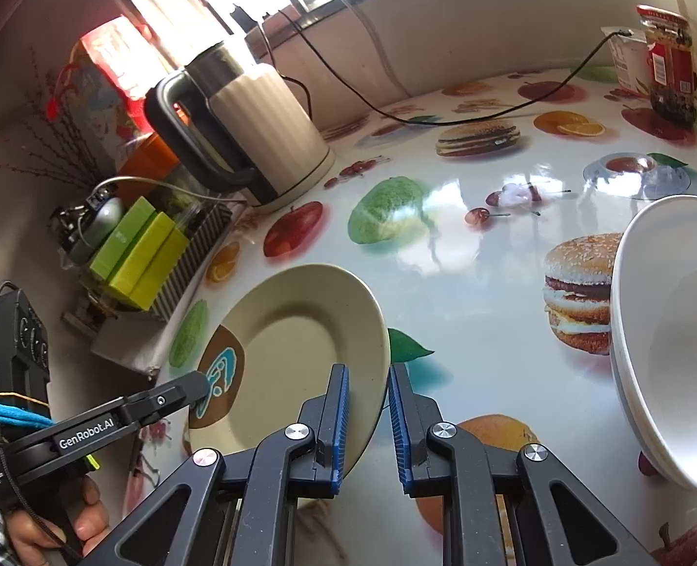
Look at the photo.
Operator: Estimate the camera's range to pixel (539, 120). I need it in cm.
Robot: 23.7
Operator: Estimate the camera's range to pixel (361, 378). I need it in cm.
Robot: 12.5
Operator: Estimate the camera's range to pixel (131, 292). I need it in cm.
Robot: 37.6
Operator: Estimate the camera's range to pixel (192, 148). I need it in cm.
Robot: 25.9
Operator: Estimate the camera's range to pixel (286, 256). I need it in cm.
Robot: 30.1
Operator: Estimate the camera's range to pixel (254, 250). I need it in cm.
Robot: 34.8
